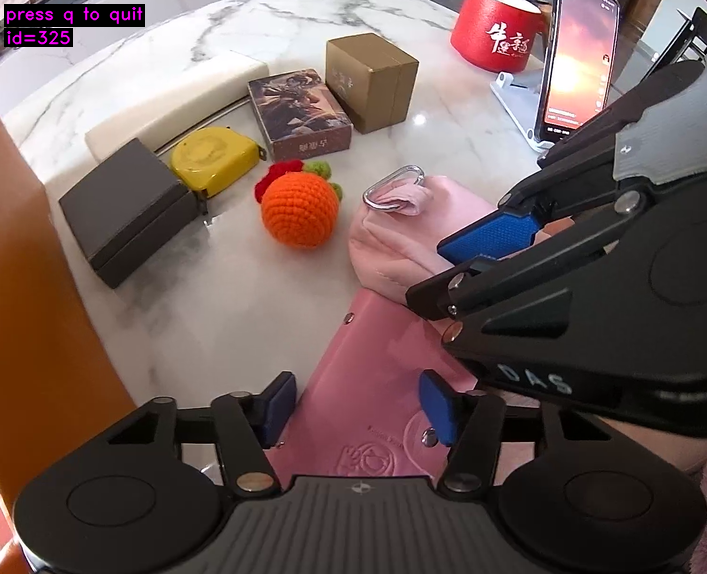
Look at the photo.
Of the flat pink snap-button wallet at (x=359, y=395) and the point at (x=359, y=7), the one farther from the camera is the point at (x=359, y=7).
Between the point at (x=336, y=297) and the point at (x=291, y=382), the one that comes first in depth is the point at (x=291, y=382).
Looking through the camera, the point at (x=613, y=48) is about 0.19 m away.
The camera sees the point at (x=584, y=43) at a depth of 0.19 m.
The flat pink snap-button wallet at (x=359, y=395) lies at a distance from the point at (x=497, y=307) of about 0.09 m.
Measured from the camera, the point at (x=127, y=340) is 0.17 m away.
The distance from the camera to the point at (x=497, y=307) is 0.07 m.
